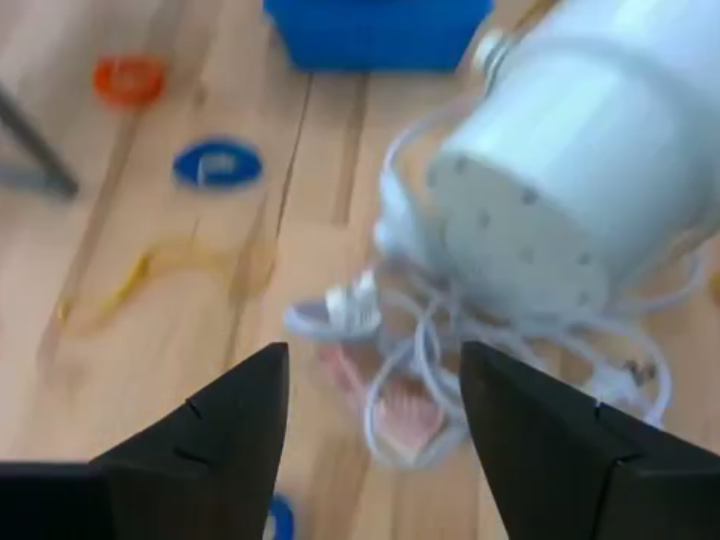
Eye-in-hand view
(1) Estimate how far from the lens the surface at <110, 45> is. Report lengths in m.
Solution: About 0.388 m.
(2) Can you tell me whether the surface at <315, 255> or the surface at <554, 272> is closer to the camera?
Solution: The surface at <554, 272>.
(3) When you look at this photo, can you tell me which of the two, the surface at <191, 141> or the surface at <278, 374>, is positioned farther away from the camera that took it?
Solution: The surface at <191, 141>.
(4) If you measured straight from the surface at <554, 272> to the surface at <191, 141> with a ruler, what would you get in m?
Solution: About 0.268 m.
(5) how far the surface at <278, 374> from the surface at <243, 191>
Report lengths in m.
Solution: About 0.259 m.
